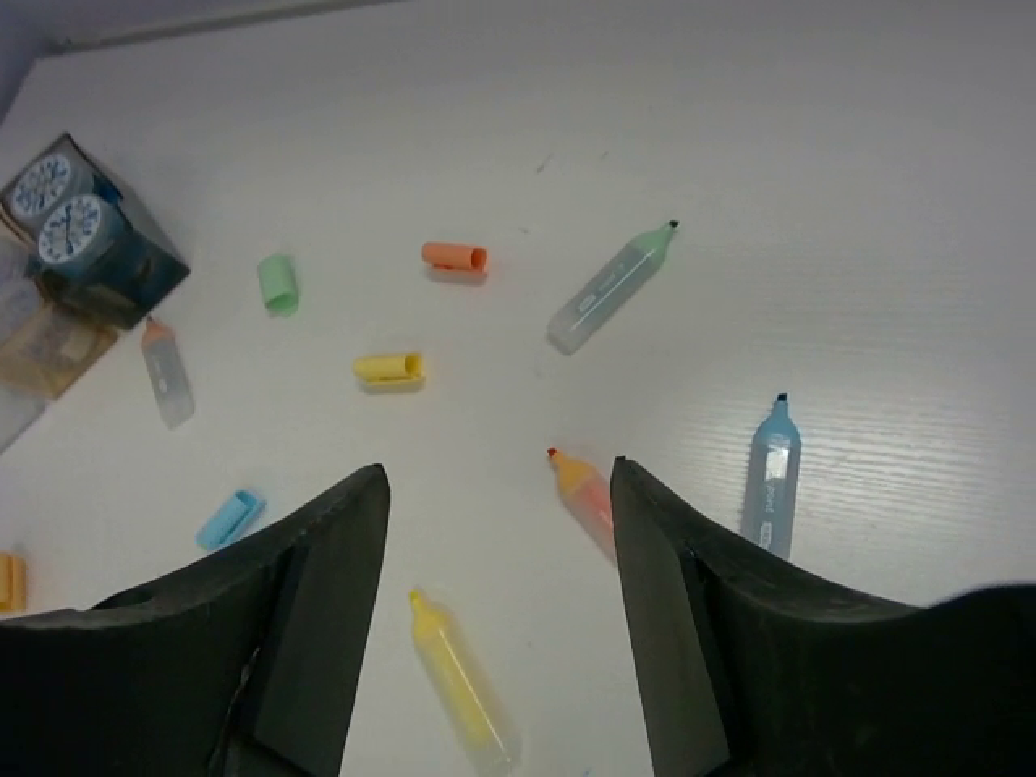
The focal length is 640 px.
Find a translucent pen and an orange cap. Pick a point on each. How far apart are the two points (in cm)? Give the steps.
Translucent pen: at (641, 254), depth ~ 38.9 cm
Orange cap: at (455, 258), depth ~ 42.0 cm
Gap across the image ~ 11.6 cm
Depth gap = 42.0 - 38.9 = 3.1 cm
Straight-line distance = sqrt(gap across the image**2 + depth gap**2) = sqrt(11.6**2 + 3.1**2) = 12.0 cm
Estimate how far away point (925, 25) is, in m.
0.397
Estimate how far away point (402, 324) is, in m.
0.437
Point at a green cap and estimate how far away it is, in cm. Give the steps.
Position in the image: (279, 287)
Edges: (272, 256), (284, 317)
Apparent size = sqrt((284 - 272)**2 + (317 - 256)**2) = 62 px
True size ~ 4.6 cm
Depth = focal length * true size / apparent size = 640 * 4.6 / 62 = 47.5 cm
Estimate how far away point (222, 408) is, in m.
0.458
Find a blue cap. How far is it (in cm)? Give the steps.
Position in the image: (243, 509)
Edges: (206, 548), (255, 494)
Apparent size = sqrt((255 - 206)**2 + (548 - 494)**2) = 73 px
True size ~ 4.4 cm
Depth = focal length * true size / apparent size = 640 * 4.4 / 73 = 38.6 cm
